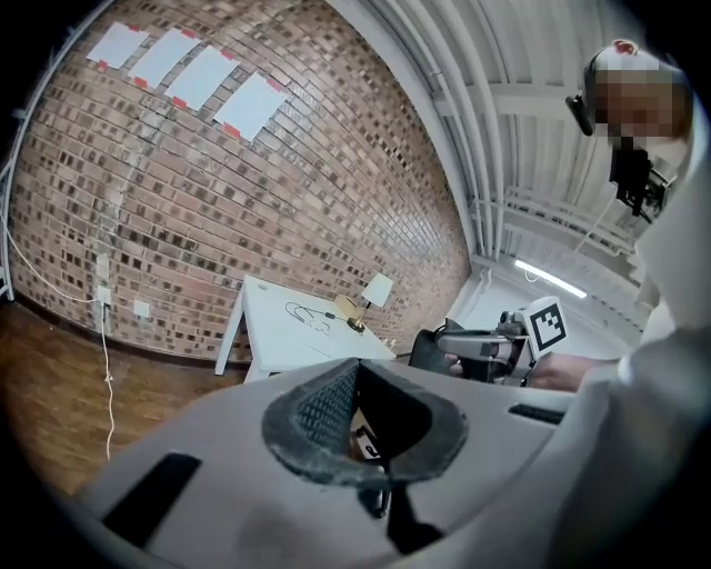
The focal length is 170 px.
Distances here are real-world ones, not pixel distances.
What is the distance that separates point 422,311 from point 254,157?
2757 mm

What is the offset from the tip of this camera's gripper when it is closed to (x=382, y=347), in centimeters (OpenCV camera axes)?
(16.0, 37.1, 89.0)

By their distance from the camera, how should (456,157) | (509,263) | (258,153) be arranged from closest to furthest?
(258,153) → (456,157) → (509,263)

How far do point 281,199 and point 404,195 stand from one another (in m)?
0.96

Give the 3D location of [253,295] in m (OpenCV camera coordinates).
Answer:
(-0.467, 0.071, 0.700)

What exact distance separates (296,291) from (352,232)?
1.792 ft

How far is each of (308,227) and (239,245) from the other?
38.5 cm

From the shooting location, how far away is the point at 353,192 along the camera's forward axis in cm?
99.2

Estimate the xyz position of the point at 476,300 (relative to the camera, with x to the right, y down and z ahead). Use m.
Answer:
(2.641, 0.463, 3.219)

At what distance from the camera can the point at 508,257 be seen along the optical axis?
266.9cm

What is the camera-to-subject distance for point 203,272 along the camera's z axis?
2.218ft

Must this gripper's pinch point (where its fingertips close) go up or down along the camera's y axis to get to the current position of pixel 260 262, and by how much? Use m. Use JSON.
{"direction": "up", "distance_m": 0.146}

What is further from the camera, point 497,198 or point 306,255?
point 497,198

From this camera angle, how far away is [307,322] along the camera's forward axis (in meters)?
0.76

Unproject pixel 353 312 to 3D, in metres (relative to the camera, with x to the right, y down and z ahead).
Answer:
(-0.014, 0.229, 1.142)

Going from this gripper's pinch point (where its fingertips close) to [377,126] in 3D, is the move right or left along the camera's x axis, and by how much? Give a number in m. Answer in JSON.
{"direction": "right", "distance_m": 0.128}

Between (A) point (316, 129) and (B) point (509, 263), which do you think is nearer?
(A) point (316, 129)

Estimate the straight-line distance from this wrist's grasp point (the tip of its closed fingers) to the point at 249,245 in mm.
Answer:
893

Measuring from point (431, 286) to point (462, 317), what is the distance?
5.585 ft

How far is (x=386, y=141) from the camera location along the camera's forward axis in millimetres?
938

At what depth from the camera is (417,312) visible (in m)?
2.46

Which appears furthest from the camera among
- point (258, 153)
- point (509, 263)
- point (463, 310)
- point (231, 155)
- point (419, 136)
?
point (463, 310)

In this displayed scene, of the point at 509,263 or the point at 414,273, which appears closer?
the point at 414,273

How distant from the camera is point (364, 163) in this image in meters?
0.94

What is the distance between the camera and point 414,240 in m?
1.60

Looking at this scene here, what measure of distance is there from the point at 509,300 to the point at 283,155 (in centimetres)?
432.9

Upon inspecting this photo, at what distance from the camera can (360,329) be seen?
1024 millimetres
